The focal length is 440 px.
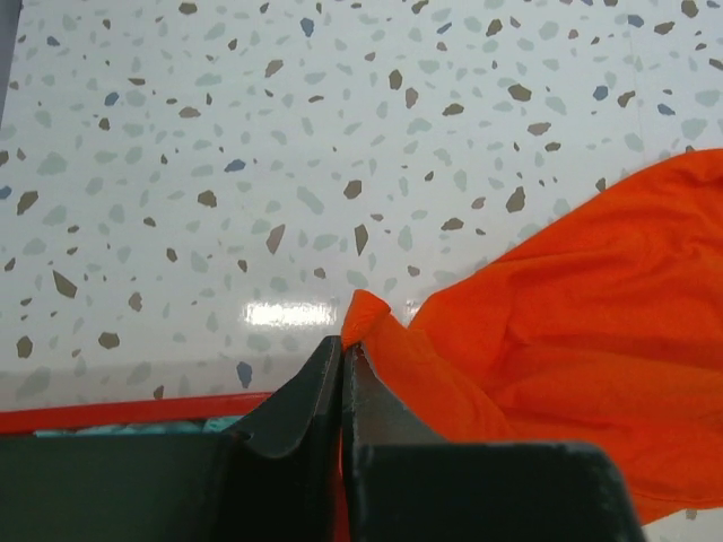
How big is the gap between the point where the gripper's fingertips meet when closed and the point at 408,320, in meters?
0.217

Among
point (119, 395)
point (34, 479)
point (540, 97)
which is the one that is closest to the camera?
point (34, 479)

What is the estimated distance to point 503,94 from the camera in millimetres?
394

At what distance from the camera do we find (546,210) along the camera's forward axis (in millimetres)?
372

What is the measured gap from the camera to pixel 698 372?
0.325 m

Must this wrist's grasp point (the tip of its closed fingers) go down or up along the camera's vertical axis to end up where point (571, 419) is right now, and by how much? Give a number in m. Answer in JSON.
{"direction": "down", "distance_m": 0.084}

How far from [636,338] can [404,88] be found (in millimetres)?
288

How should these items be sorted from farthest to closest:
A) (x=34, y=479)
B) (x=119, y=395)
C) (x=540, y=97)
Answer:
(x=540, y=97), (x=119, y=395), (x=34, y=479)

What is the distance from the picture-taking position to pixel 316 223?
1.252 ft

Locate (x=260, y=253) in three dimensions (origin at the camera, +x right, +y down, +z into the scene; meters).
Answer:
(-0.093, -0.018, 0.380)

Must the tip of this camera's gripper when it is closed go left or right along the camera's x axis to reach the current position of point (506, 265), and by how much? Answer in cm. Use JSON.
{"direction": "right", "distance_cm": 11.6}

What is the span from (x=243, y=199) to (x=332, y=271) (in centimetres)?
10.4

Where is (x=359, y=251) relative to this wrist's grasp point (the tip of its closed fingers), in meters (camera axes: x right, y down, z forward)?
(0.001, -0.044, 0.227)

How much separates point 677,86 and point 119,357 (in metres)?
0.540

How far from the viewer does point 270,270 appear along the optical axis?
0.376m

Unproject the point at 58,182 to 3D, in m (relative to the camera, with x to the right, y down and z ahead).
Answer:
(-0.289, -0.086, 0.404)

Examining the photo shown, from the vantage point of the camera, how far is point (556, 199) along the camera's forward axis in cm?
37.3

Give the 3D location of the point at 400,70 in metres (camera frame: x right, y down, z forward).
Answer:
(0.029, -0.188, 0.404)

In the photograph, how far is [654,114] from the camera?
0.382 meters

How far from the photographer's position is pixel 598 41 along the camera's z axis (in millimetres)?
398

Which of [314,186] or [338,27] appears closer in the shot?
[314,186]

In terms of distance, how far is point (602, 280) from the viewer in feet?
1.158

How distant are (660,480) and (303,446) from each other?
0.347 metres

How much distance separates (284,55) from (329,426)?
41.3 cm

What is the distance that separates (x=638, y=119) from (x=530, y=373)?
0.803 ft

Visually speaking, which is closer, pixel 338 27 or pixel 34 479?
pixel 34 479

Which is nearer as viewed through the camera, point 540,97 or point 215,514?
point 215,514
